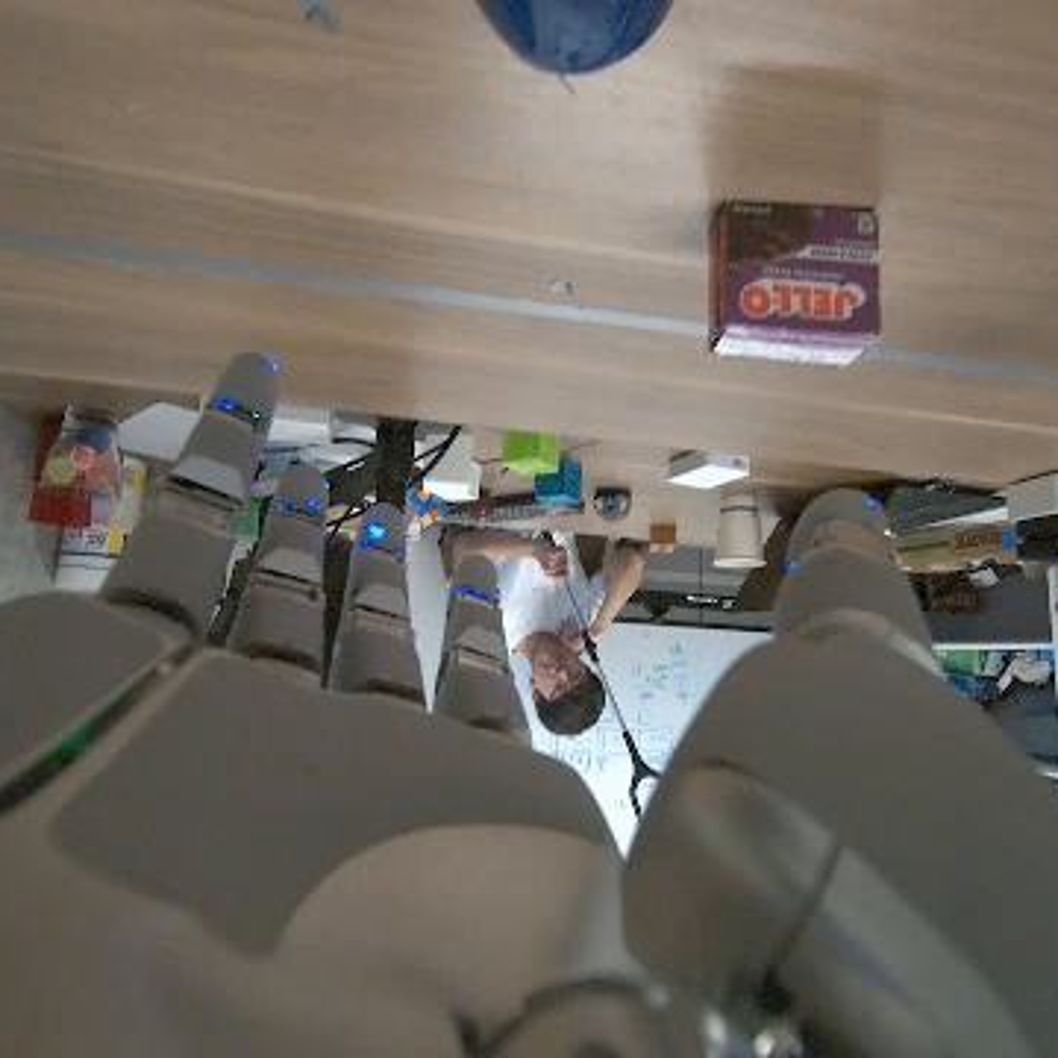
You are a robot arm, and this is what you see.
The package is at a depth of 35.9 cm.
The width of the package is 9.2 cm.
